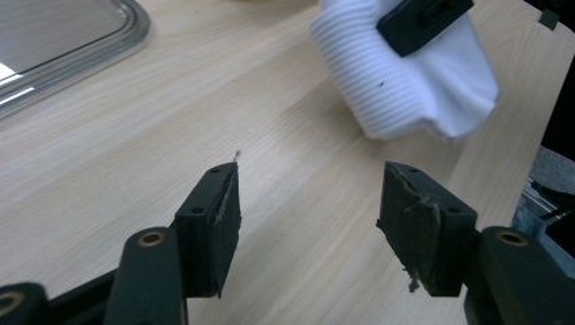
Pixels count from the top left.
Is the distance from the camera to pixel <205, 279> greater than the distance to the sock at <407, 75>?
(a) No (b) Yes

a

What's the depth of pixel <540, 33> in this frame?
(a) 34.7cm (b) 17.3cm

a

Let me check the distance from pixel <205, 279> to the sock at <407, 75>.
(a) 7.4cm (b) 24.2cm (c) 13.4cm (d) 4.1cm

c

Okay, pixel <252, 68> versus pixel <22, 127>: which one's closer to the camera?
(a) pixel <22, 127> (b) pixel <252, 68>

a

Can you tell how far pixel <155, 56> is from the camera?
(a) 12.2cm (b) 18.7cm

b

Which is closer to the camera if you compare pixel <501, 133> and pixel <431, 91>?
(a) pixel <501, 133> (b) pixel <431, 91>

b

